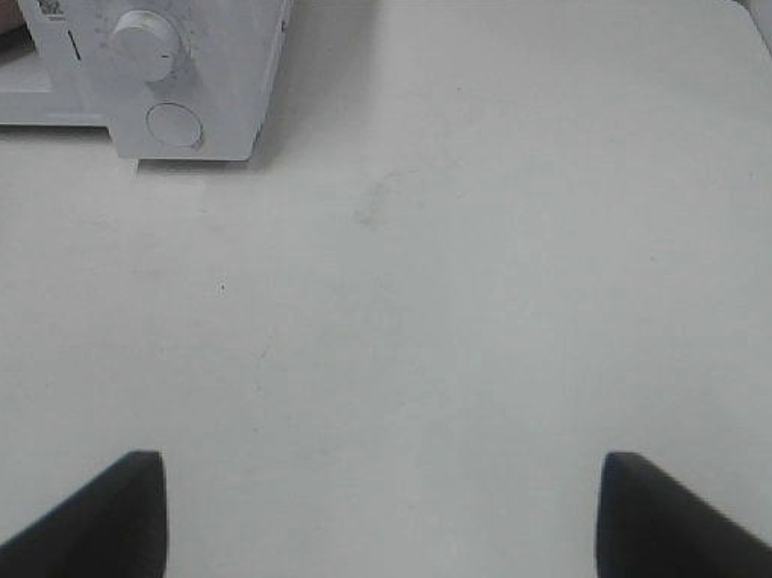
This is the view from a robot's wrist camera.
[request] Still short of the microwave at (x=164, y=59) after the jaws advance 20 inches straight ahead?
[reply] Nope
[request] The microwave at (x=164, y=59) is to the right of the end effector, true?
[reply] Nope
